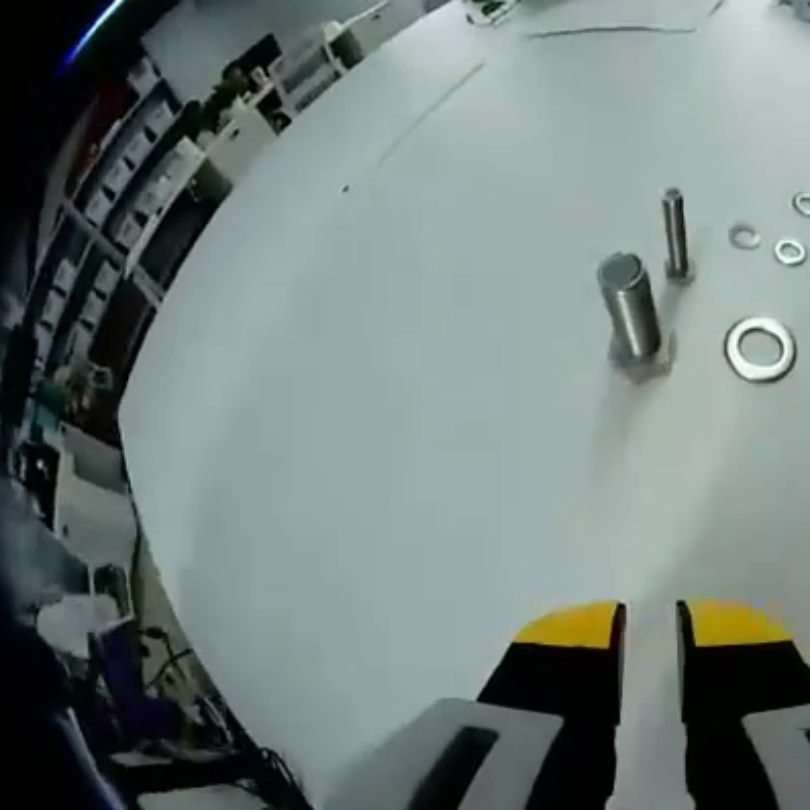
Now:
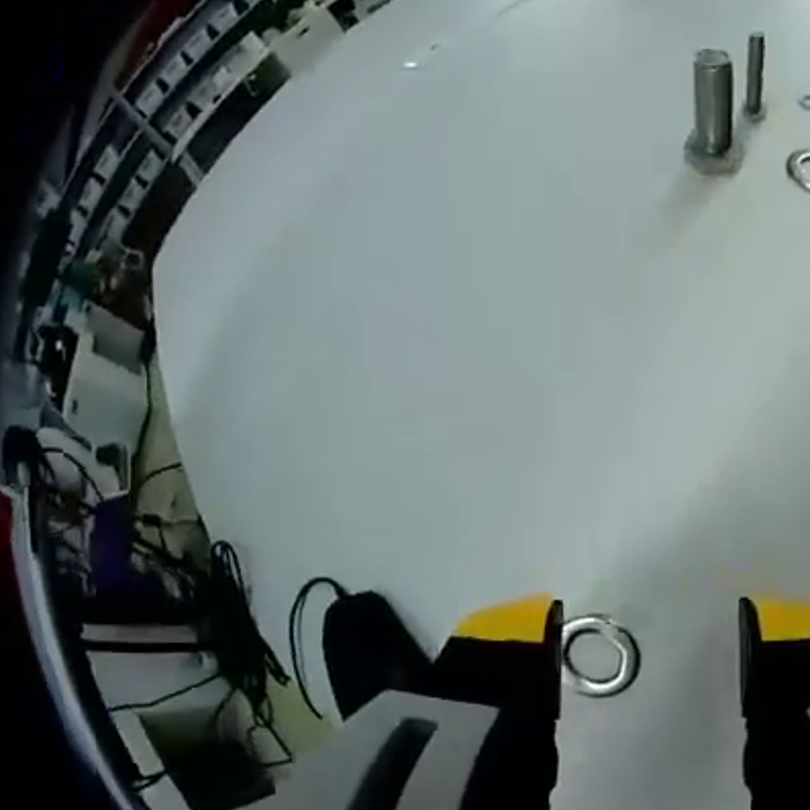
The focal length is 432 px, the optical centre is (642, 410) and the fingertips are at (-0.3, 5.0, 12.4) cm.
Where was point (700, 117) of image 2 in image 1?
[621, 334]
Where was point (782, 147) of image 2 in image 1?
[716, 321]
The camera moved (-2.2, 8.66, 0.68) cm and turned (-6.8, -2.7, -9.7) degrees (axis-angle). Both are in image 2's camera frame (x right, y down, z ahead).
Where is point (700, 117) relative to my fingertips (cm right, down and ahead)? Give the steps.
Match in image 1: (621, 334)
Lens distortion: too large to triangulate
Depth by eye ≈ 17.5 cm
Right of the camera ≈ 2.8 cm
Down from the camera ≈ -14.4 cm
Offset = (right, down, depth) − fingertips = (2.8, -14.4, 17.5) − (-0.3, 5.0, 12.4) = (3.1, -19.4, 5.1) cm
Would the fingertips close on that exact spot? no
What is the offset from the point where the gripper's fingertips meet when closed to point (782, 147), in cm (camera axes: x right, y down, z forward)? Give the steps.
Match in image 1: (716, 321)
Lens distortion: too large to triangulate
Depth by eye ≈ 20.7 cm
Right of the camera ≈ 8.1 cm
Down from the camera ≈ -15.2 cm
Offset = (right, down, depth) − fingertips = (8.1, -15.2, 20.7) − (-0.3, 5.0, 12.4) = (8.4, -20.2, 8.3) cm
Would the fingertips close on that exact spot? no
